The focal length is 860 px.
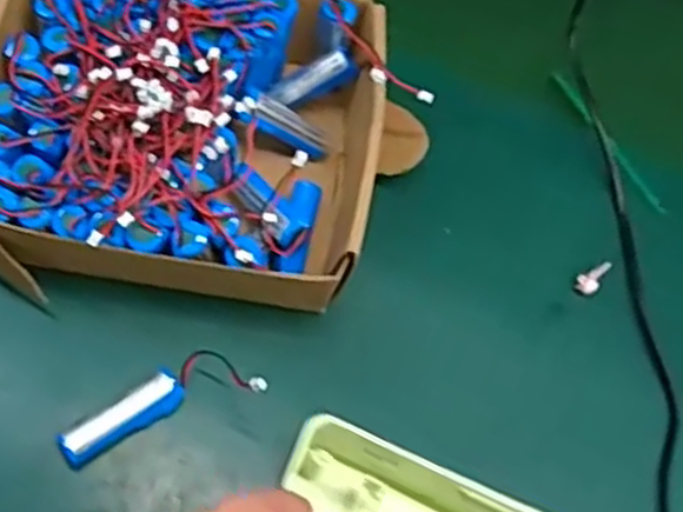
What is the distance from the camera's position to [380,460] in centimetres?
43.7

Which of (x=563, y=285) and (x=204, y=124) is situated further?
(x=563, y=285)

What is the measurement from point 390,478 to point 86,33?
0.937ft

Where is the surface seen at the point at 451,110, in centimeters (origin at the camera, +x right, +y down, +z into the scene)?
(7.1, -9.9, 59.2)

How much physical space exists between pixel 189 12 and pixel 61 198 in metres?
0.134

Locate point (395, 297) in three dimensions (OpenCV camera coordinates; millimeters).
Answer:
(28, 23, 523)

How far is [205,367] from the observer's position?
19.20 inches

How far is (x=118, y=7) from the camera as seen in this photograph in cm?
47.4

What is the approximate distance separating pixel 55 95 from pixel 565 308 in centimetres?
31.3

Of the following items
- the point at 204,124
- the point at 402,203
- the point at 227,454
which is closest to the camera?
the point at 204,124

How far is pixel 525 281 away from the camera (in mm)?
532

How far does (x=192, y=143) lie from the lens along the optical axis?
44.1 centimetres

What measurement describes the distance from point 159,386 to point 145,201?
0.098m

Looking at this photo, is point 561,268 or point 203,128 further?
point 561,268

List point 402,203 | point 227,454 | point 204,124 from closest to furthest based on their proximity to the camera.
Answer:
point 204,124 < point 227,454 < point 402,203

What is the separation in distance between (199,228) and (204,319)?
0.084m

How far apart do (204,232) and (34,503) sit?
6.63 inches

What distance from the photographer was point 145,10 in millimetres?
477

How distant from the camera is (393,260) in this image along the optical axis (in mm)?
527

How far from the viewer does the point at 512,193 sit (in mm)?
553

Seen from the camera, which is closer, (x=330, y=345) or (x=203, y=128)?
(x=203, y=128)

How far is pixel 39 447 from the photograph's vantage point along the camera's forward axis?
44.9 cm

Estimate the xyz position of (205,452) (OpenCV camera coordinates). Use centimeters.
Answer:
(-7.8, 10.9, 48.6)
